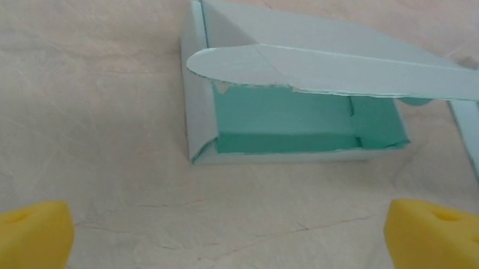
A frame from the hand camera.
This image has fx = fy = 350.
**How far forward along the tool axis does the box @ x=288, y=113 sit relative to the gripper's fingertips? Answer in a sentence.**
The fingertips would draw even with the box @ x=288, y=113 after a forward move of 0.164 m.

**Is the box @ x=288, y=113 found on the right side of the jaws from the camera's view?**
Yes

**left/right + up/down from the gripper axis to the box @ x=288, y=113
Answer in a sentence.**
The in-plane displacement from the gripper axis to the box @ x=288, y=113 amounts to 0.048 m right and 0.063 m down.

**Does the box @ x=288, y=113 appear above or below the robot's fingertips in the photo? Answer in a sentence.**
The box @ x=288, y=113 appears above the robot's fingertips in the photo.

